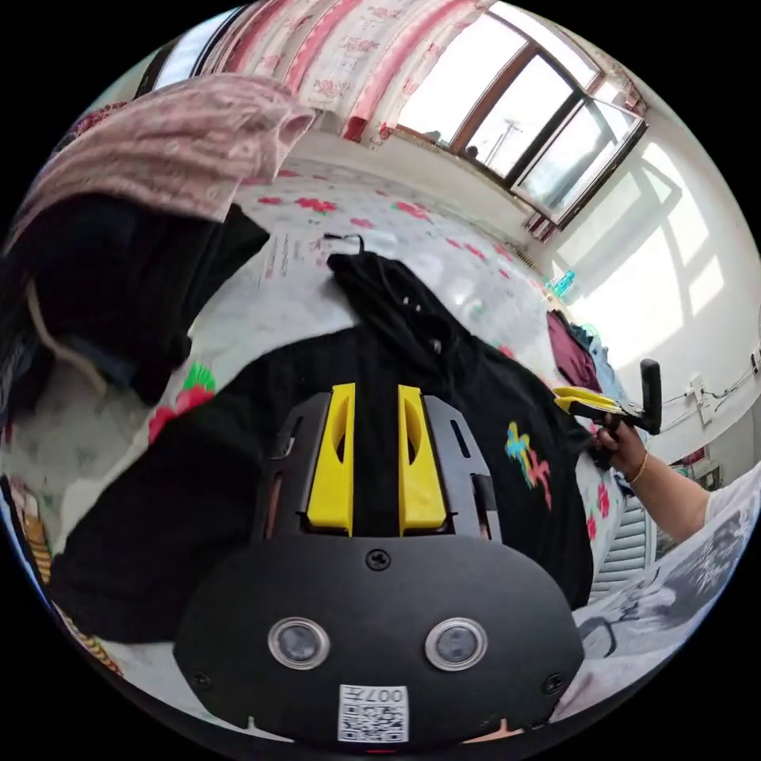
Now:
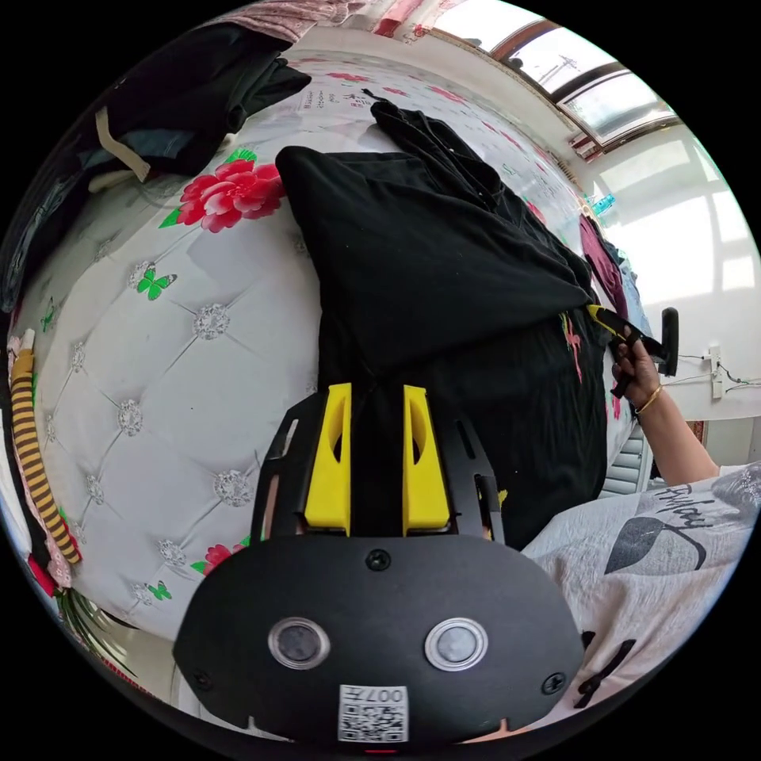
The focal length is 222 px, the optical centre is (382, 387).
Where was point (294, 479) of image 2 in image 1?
on the gripper
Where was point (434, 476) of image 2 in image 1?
moved
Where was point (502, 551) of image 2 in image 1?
on the gripper
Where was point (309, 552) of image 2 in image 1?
on the gripper
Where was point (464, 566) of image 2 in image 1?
on the gripper
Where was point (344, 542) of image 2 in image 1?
on the gripper
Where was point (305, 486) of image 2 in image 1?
on the gripper
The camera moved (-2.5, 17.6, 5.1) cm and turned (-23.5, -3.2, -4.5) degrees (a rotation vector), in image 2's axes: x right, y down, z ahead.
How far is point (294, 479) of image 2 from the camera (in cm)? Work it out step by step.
In image 1: it moves with the camera, so can't triangulate
Estimated depth ≈ 7.0 cm
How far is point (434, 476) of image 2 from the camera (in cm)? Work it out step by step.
In image 1: it moved, so can't triangulate
Estimated depth ≈ 7.3 cm
